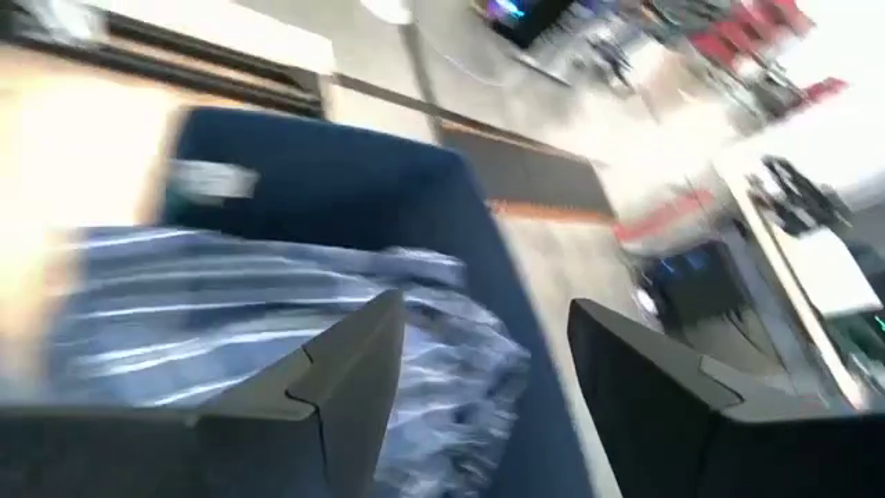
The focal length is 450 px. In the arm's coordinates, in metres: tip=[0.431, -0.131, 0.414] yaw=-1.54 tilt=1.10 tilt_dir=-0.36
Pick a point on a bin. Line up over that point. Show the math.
Bin: at (357, 188)
Spot straight below the gripper: (167, 491)
Gap right in the picture ≈ 0.052 m
Gap up in the picture ≈ 0.240 m
Picture right, in the arm's axes = (cos(yaw), sin(yaw)) = (cos(-1.54), sin(-1.54)) = (0.031, -1.000)
Picture up, in the arm's axes = (-sin(yaw), cos(yaw)) = (1.000, 0.031)
Move = gap right · picture right + gap up · picture up = 0.052 · (0.031, -1.000) + 0.240 · (1.000, 0.031) = (0.242, -0.045) m
Target = tip + move = (0.431, -0.131) + (0.242, -0.045) = (0.673, -0.176) m
Length of the move = √(0.242² + (-0.045)²) = 0.246 m
Already lined up (within 0.02 m)? 0.246 ≥ 0.02, so no
